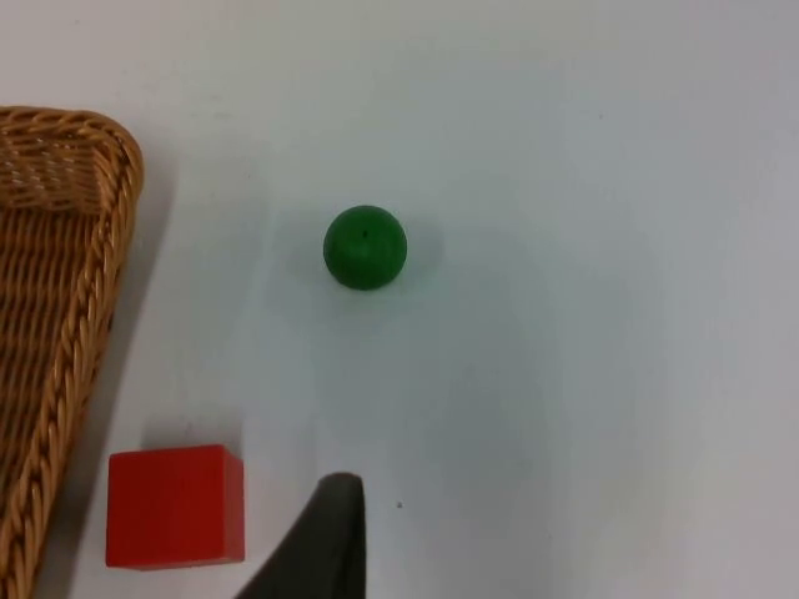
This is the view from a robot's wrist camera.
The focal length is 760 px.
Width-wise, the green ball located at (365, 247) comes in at 0.043 m.
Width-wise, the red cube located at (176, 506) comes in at 0.063 m.
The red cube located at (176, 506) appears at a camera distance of 0.325 m.
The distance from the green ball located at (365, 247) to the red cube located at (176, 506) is 0.152 m.
